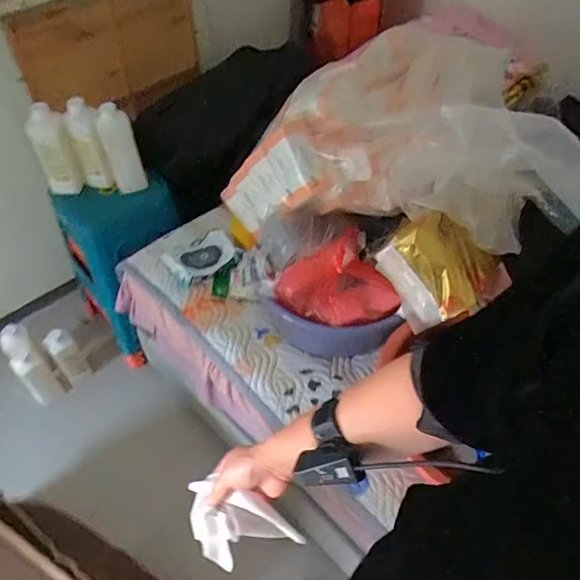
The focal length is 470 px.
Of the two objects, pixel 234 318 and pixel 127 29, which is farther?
pixel 127 29

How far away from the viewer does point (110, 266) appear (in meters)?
1.462

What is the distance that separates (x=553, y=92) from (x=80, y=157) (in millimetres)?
1246

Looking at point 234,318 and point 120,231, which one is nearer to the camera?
point 234,318

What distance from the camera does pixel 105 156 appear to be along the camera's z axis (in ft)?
4.290

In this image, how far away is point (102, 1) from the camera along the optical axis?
145.8 centimetres

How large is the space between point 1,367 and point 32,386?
0.318m

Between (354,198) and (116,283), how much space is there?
82.7 centimetres

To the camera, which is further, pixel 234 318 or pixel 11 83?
pixel 11 83

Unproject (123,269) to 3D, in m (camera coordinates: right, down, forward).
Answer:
(-0.449, -0.053, 1.297)

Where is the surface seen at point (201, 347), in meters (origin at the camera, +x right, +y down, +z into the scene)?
(-0.219, 0.144, 1.168)

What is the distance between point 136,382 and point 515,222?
52.20 inches

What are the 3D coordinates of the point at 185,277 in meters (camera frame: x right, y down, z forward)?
(-0.269, -0.029, 1.234)

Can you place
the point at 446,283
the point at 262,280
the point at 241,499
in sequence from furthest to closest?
the point at 262,280 → the point at 446,283 → the point at 241,499

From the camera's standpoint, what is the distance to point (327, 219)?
1.130 meters

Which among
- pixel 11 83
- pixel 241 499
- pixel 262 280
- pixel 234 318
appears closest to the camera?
pixel 241 499

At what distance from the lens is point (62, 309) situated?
185.2cm

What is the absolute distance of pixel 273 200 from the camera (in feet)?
3.777

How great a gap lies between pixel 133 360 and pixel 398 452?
4.512 feet

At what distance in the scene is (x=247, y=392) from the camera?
3.470 ft

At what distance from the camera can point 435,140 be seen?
89.4cm

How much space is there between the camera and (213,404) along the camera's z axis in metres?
1.213

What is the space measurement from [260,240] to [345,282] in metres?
0.224
